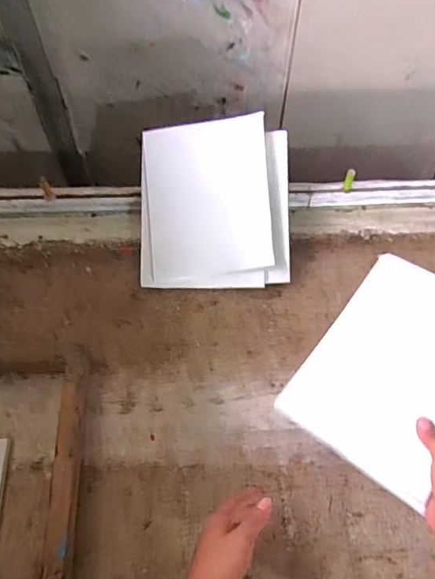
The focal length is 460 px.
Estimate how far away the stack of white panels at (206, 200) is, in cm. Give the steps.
Opposite edges: (214, 120), (214, 289)
True span ≈ 29.7 cm
Span in the image = 289 - 120 = 169 px
Distance = focal length · true span / span in the image = 460 · 29.7 / 169 = 80.8 cm
